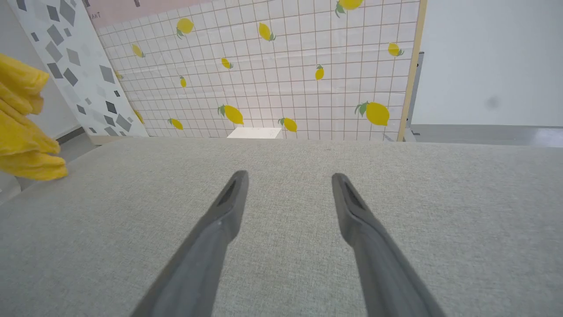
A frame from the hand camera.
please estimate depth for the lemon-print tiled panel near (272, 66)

80.6 centimetres.

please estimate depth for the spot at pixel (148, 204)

26.8 centimetres.

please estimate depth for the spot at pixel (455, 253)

16.7 centimetres.

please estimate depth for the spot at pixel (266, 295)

16.2 centimetres.

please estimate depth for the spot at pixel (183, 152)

38.5 centimetres.

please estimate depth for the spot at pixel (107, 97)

113.7 centimetres.

